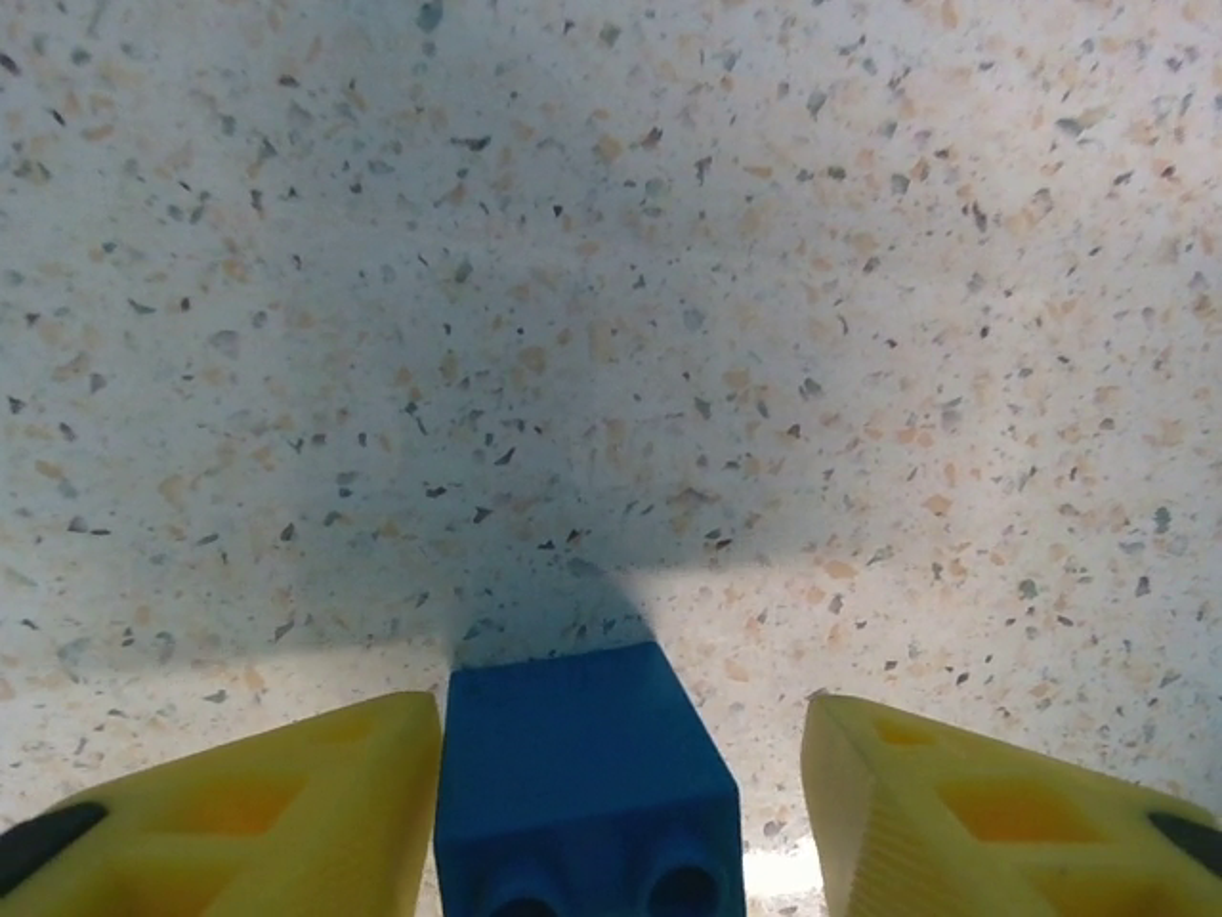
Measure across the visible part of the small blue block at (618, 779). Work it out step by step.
Physical size ≈ 3.2 cm
Edge pixels: (442, 779), (732, 779)
Size in the image = 732 - 442 = 290 px
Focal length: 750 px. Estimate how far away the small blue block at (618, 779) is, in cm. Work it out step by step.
Depth = focal length × physical size / size in the image = 750 × 3.2 / 290 = 8.3 cm
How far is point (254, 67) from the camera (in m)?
0.09
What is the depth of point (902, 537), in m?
0.12
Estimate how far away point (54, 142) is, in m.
0.09
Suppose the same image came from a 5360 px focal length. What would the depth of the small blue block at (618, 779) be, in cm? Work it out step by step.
Depth = focal length × physical size / size in the image = 5360 × 3.2 / 290 = 59.1 cm
